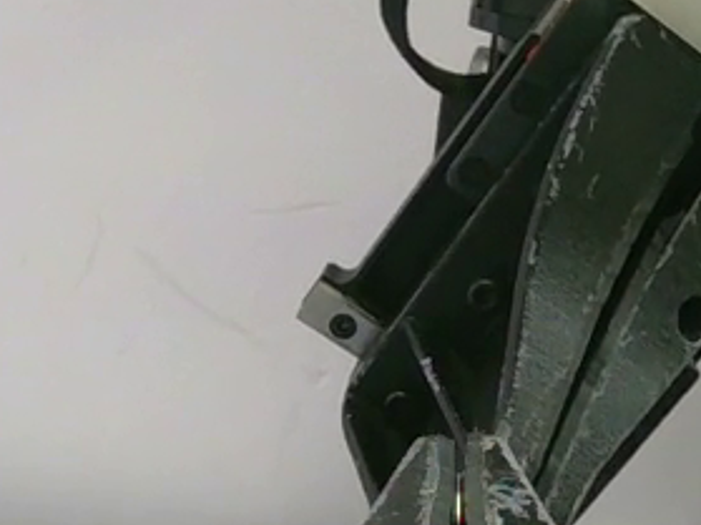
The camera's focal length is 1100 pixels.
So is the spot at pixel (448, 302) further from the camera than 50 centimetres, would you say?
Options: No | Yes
No
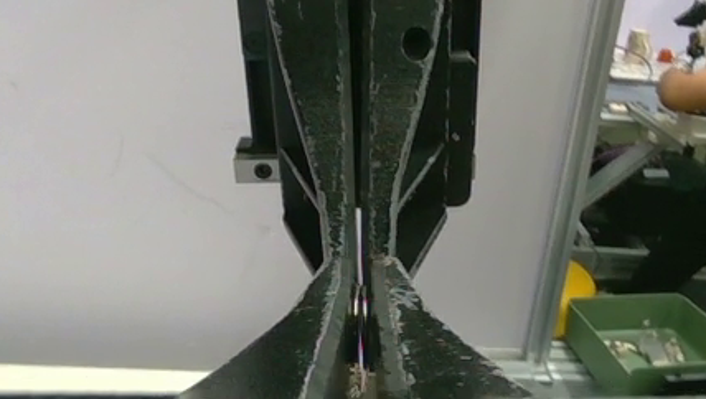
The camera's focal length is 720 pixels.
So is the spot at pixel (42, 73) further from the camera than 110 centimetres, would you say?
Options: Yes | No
No
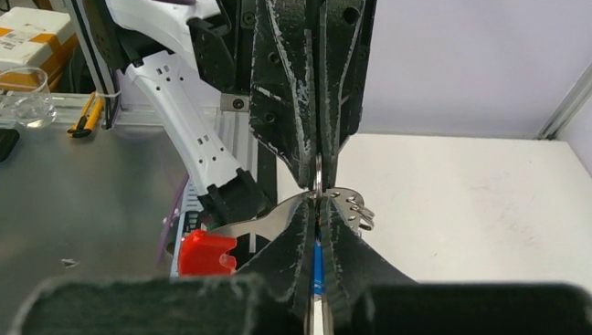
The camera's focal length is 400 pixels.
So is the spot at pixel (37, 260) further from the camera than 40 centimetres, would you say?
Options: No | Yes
Yes
